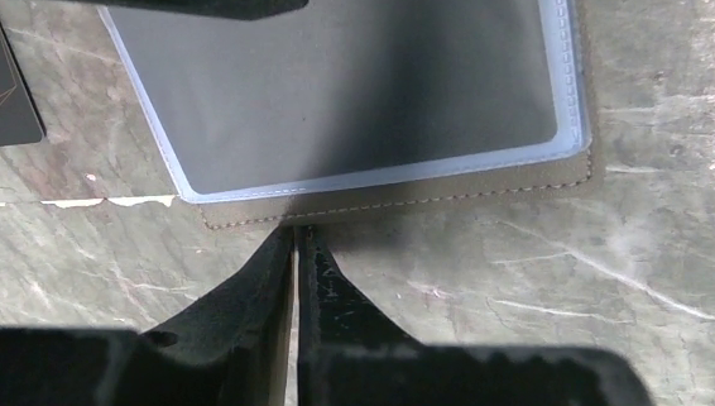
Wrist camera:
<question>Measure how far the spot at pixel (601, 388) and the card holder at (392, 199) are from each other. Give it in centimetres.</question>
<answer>My estimate is 10.1 cm.</answer>
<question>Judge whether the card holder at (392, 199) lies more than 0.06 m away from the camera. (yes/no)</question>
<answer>Yes.</answer>
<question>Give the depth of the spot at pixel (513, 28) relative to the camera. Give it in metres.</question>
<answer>The camera is 0.103 m from the spot at pixel (513, 28).</answer>
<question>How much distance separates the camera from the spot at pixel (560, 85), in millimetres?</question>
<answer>Close to 108 mm.</answer>
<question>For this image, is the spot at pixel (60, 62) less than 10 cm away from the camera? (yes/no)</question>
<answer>No.</answer>
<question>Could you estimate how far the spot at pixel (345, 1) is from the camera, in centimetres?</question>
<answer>Approximately 10.5 cm.</answer>
